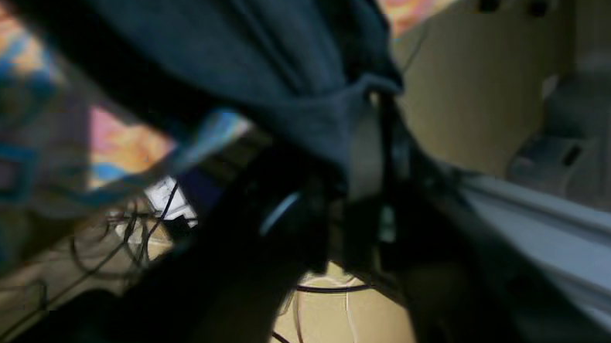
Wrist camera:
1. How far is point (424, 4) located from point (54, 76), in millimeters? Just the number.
137
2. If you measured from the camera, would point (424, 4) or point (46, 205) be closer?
point (46, 205)
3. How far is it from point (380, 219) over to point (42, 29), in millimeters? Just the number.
89
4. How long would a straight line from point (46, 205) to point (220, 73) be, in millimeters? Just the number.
54
